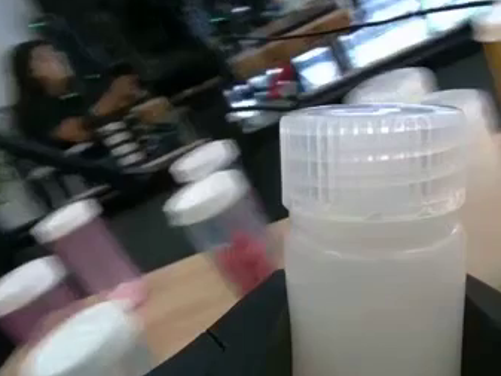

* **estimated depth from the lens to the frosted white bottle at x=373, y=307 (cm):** 7.8
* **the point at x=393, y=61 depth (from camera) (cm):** 56.4
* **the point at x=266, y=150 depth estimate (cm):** 55.9
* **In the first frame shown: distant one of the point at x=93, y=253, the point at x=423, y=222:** point at x=93, y=253
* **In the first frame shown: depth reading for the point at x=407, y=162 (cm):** 7.4
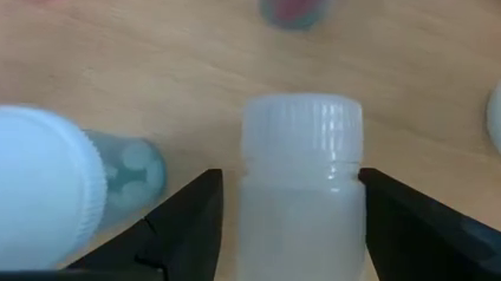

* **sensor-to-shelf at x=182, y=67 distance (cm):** 12.2
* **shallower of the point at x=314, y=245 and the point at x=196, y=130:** point at x=314, y=245
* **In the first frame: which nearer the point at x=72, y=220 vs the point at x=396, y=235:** point at x=396, y=235
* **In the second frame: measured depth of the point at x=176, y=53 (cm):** 12.2
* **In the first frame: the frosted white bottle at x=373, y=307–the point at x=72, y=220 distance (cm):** 20.8
